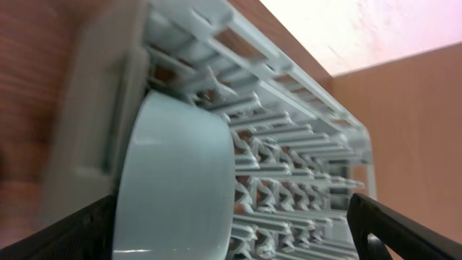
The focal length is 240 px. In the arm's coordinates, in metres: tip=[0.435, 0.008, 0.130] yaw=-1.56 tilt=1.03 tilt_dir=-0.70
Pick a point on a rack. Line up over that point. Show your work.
Rack: at (289, 137)
Going straight down, the gripper lands at: (103, 204)
Error right in the image ~ 0.240 m
Error up in the image ~ 0.093 m
Image right, in the arm's axes = (cos(yaw), sin(yaw)) = (cos(-1.56), sin(-1.56)) = (0.011, -1.000)
Image up, in the arm's axes = (-sin(yaw), cos(yaw)) = (1.000, 0.011)
Move = error right * image right + error up * image up = 0.240 * (0.011, -1.000) + 0.093 * (1.000, 0.011) = (0.096, -0.239) m
New position = tip + move = (0.435, 0.008) + (0.096, -0.239) = (0.531, -0.231) m
Distance to move = sqrt(0.096**2 + (-0.239)**2) = 0.258 m
Lined up before moving (within 0.02 m)? 0.258 >= 0.02, so no
